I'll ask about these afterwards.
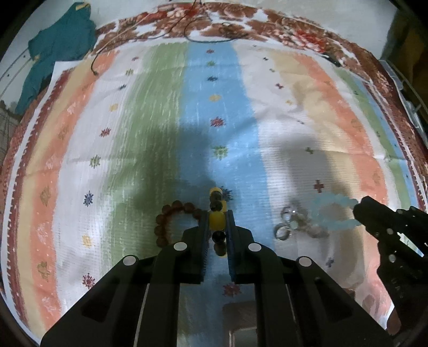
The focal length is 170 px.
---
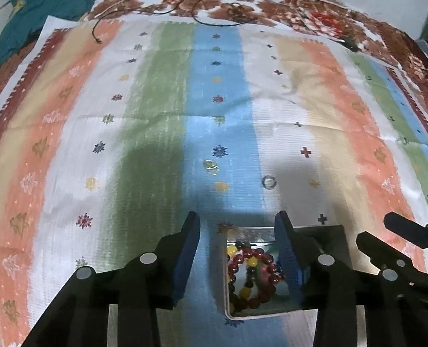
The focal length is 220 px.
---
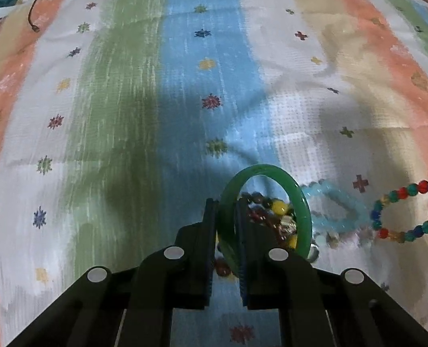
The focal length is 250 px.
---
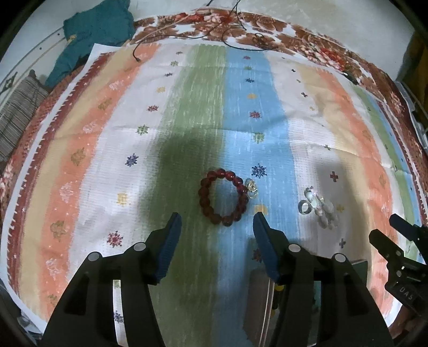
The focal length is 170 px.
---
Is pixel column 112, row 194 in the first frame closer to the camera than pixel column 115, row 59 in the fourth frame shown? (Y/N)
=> Y
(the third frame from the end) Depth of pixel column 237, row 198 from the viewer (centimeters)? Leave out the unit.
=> 30.3
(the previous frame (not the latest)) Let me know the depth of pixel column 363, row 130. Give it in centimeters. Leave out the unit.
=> 24.0
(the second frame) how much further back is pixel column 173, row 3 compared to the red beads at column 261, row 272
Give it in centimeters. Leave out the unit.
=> 33.5
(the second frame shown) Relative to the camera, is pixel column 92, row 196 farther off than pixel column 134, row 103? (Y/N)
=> N
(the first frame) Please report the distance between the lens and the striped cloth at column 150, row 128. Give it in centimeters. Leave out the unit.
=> 23.1
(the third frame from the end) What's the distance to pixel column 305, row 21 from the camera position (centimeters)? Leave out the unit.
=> 62.6
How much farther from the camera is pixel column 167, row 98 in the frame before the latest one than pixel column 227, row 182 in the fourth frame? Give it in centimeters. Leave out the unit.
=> 3.8
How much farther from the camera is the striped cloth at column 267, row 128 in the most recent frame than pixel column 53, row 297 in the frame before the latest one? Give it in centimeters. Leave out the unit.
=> 8.5
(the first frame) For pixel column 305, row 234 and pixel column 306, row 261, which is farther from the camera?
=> pixel column 305, row 234
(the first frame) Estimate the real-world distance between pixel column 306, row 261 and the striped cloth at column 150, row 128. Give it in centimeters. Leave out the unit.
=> 25.0
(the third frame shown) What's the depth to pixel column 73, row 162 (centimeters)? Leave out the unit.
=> 23.0
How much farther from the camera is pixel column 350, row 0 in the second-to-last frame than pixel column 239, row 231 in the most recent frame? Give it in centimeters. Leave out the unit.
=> 14.8
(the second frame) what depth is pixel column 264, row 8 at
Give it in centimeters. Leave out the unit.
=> 62.1
